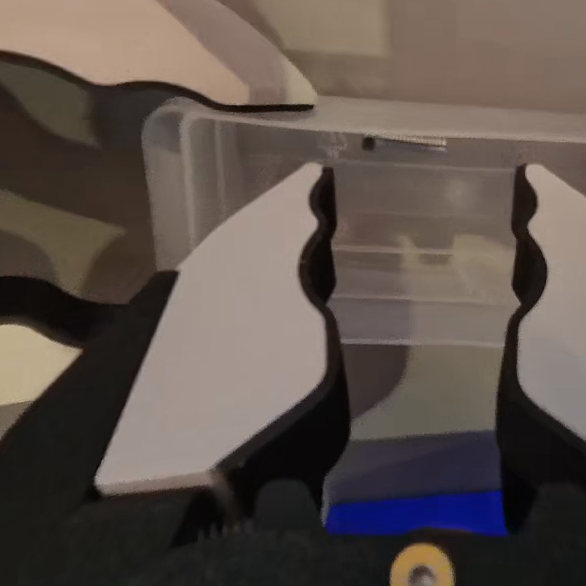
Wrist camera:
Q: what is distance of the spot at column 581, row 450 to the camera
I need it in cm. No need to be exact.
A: 6
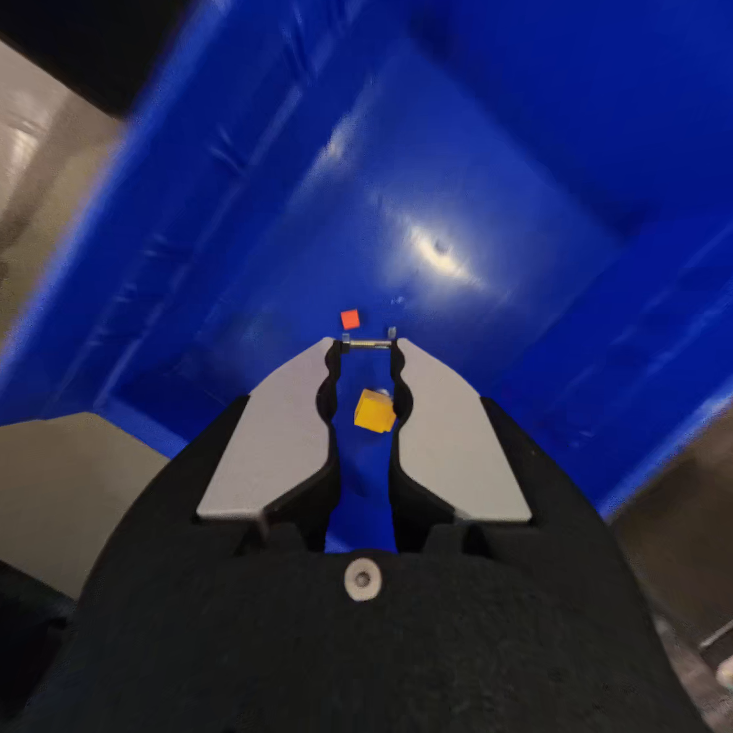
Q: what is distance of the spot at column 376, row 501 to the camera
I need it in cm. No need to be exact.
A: 23
